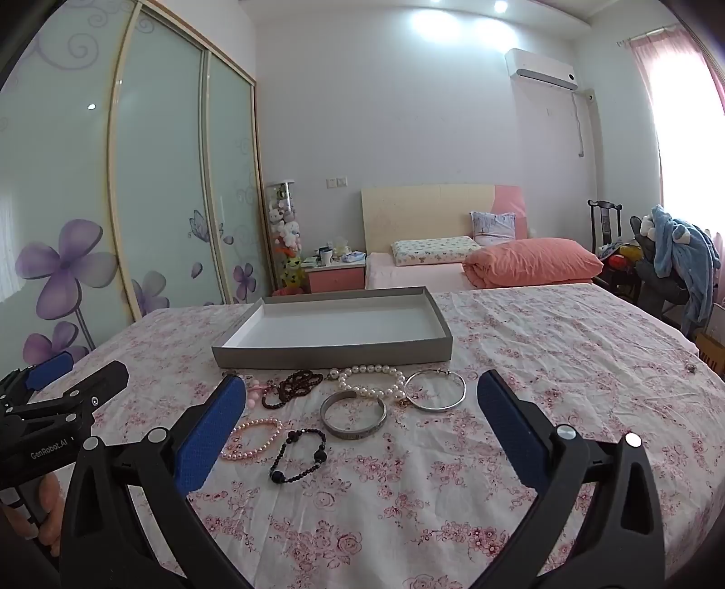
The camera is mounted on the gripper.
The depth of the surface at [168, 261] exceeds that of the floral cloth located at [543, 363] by 859 mm.
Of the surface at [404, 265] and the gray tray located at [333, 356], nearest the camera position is the gray tray located at [333, 356].
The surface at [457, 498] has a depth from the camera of 157 mm.
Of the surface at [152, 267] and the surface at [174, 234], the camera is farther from the surface at [174, 234].
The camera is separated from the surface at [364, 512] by 157 mm.
